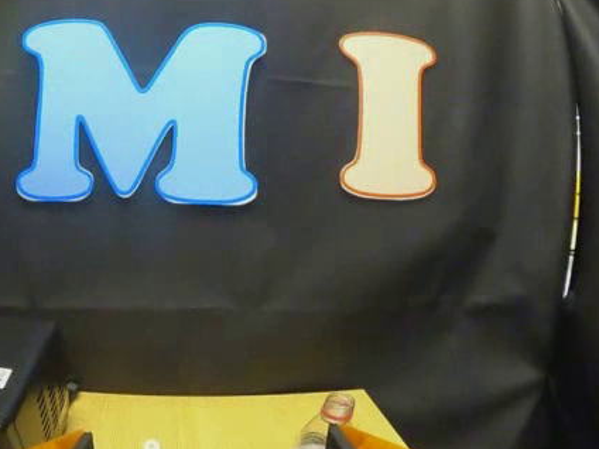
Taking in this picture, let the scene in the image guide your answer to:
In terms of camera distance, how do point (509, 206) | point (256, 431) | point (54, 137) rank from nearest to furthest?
1. point (54, 137)
2. point (256, 431)
3. point (509, 206)

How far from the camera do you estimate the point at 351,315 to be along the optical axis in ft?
2.177

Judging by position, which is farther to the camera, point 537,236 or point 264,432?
point 537,236

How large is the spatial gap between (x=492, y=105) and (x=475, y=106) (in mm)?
36

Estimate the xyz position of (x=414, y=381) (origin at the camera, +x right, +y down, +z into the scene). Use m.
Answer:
(0.208, 0.297, 0.715)

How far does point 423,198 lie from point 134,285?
17.13 inches

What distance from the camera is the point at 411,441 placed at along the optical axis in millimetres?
727

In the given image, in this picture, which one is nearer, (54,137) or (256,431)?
(54,137)

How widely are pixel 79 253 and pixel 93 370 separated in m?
0.207

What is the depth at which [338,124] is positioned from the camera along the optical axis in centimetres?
60.1

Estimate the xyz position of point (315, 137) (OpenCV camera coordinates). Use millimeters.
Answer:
(25, -131, 595)

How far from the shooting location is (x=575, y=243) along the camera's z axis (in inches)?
28.97

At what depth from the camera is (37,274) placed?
52.0 cm

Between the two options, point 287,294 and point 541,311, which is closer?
point 287,294

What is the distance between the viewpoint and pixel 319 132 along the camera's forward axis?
0.595m

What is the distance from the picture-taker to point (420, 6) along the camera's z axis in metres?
0.611

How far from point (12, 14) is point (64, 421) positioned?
64.0 cm

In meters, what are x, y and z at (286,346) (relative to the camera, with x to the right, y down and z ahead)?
(-0.015, 0.204, 0.646)

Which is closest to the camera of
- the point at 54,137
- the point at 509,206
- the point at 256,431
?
the point at 54,137

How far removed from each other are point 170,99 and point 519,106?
55.4cm

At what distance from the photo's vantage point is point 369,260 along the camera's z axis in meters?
0.650

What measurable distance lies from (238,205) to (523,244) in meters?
0.495

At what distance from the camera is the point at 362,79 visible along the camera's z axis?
23.62 inches
